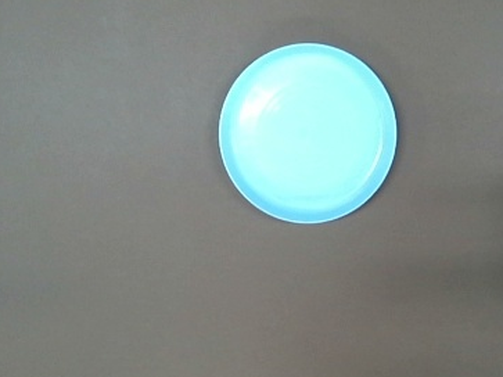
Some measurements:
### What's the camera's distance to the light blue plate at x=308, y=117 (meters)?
0.565 m

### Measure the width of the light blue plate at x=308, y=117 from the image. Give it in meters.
0.184 m

